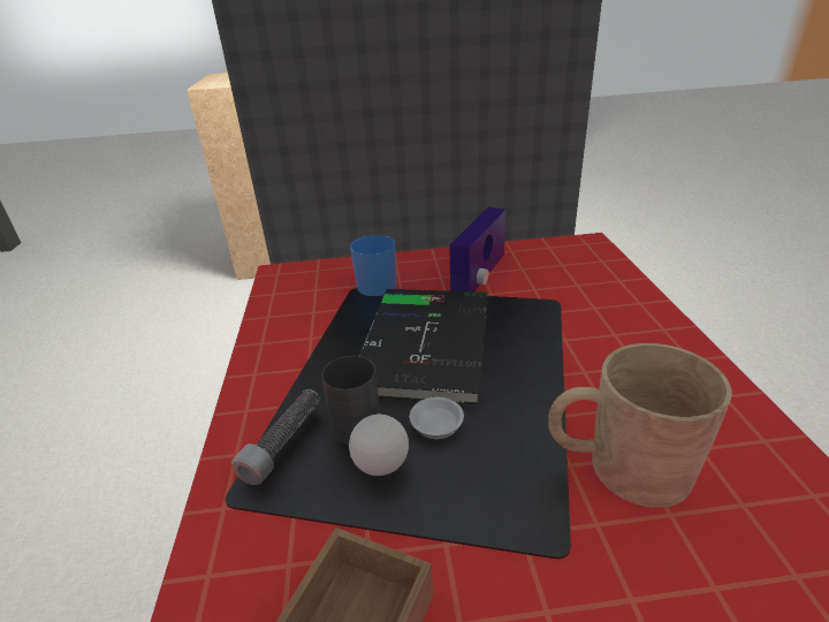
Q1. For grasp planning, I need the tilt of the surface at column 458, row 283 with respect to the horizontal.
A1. ~90 deg

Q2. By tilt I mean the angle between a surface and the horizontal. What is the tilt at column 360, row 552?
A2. ~90 deg

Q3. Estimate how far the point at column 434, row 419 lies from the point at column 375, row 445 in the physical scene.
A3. ~9.2 centimetres

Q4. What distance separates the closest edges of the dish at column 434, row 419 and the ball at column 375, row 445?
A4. ~2.1 centimetres

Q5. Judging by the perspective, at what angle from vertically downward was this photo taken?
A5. ~58 deg

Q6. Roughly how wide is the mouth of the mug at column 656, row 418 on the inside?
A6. ~8.1 centimetres

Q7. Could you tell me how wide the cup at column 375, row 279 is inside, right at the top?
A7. ~5.6 centimetres

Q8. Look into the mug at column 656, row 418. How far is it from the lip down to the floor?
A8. ~9.3 centimetres

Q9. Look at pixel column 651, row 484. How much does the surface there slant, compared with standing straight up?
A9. ~3 deg

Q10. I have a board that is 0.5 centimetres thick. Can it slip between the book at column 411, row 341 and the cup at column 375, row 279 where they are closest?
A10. yes

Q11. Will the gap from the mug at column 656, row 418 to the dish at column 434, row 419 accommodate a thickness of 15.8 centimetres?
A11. no

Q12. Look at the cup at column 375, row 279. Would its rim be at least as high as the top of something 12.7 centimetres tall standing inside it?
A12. no

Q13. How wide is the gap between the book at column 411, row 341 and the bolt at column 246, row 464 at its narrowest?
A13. ~3.2 centimetres

